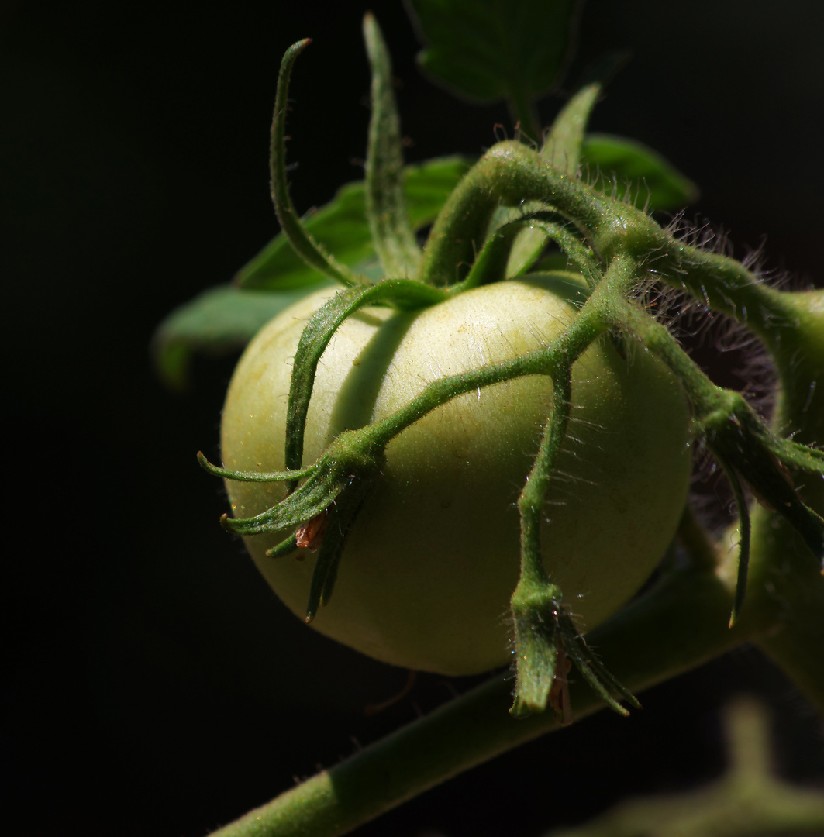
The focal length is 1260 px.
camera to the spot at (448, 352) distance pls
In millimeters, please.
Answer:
108
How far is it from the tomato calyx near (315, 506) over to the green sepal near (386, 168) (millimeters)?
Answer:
47
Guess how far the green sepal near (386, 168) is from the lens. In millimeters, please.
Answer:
133
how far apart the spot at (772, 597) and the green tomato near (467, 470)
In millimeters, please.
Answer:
41
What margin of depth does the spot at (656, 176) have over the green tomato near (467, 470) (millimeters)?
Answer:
59
